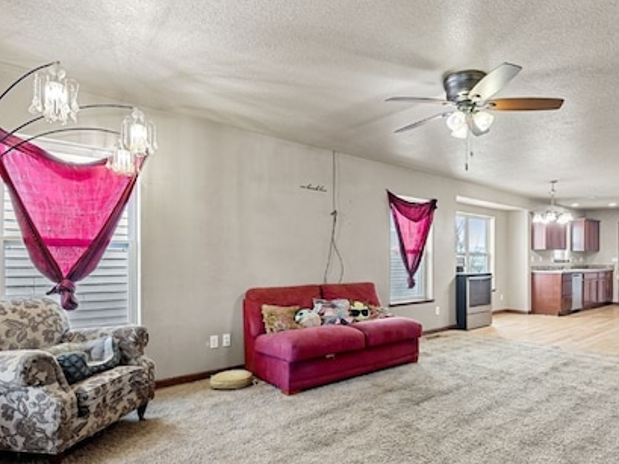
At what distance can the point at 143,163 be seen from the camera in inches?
153

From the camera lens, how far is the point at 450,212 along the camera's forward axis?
21.2 ft

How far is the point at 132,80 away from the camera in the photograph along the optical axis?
135 inches

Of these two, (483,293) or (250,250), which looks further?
(483,293)

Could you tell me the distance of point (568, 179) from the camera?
19.9ft

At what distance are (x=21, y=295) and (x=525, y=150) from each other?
507 centimetres

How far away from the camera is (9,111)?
135 inches

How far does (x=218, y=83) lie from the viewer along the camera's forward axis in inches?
132

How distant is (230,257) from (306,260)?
3.03ft

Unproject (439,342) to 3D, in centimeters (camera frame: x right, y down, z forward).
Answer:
(181, 153, 537)

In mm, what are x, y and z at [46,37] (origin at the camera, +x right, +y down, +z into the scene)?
(-1556, -1159, 2868)

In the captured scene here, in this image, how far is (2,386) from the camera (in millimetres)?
2300

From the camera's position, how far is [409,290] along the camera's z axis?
19.8 ft

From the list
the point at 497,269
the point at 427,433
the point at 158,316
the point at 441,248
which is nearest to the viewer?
the point at 427,433

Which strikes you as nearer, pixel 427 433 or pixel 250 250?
pixel 427 433

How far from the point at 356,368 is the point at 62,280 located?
2.50 meters

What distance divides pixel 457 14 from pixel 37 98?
7.52 ft

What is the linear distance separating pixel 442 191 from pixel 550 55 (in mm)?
3871

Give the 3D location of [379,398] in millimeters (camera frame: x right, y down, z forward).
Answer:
(581, 1372, 3229)

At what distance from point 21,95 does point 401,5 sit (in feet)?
9.45

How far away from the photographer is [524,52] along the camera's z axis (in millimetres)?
2556

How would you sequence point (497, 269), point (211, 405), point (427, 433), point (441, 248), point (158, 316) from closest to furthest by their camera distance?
point (427, 433)
point (211, 405)
point (158, 316)
point (441, 248)
point (497, 269)

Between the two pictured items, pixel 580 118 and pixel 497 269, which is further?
pixel 497 269
